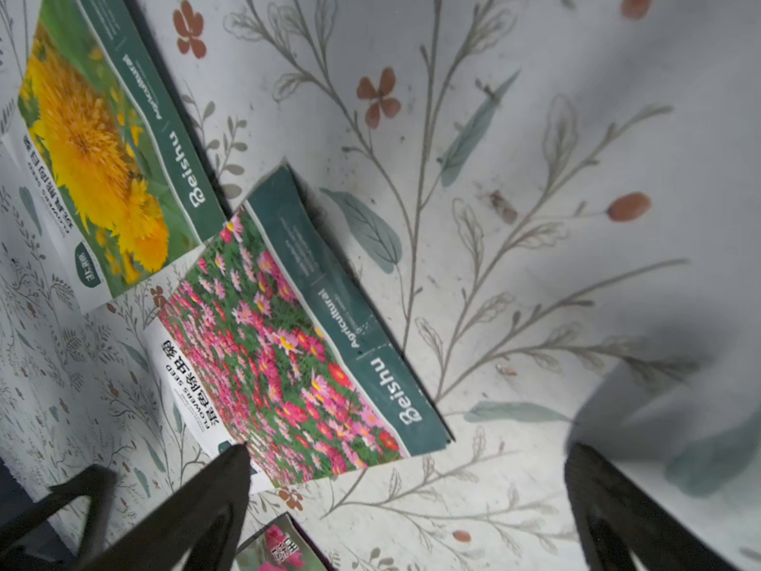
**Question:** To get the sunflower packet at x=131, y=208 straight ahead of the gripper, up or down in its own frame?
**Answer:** Shift up.

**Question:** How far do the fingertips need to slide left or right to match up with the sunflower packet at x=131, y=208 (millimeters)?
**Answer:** It comes to 147mm to the left.

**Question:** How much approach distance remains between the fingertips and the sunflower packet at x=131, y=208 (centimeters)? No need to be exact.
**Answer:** Roughly 10cm.

